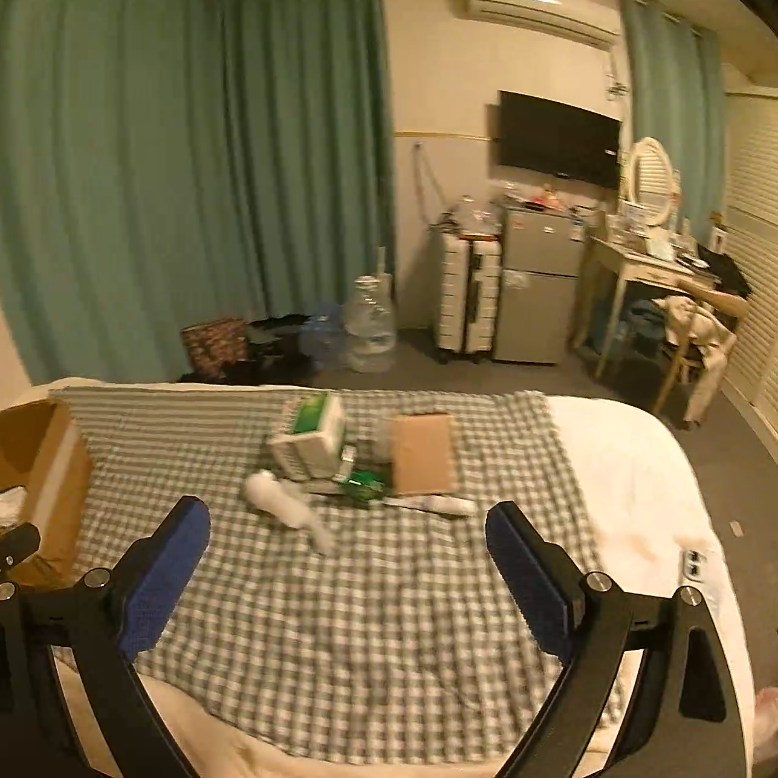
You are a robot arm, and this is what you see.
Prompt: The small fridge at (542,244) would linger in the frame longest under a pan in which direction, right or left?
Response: Right.

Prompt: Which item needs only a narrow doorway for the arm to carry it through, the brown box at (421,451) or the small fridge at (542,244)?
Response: The brown box.

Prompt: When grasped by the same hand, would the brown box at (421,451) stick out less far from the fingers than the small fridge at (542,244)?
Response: Yes.

